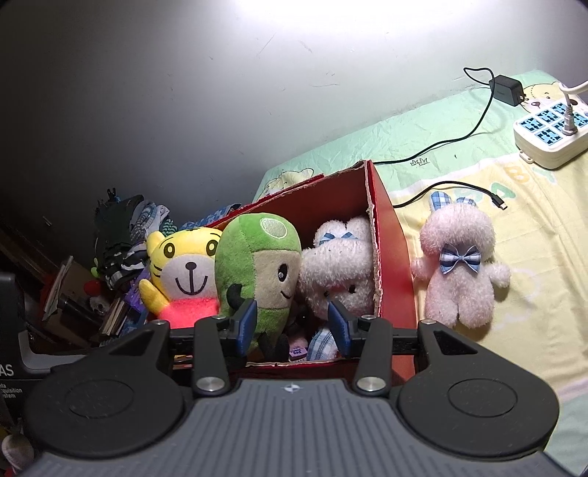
Input: Where in the image can you see a white bunny?
Output: <341, 264>
Input: From where this photo was taken, how far away is the yellow tiger plush, in meters? Number only.
Output: 0.296
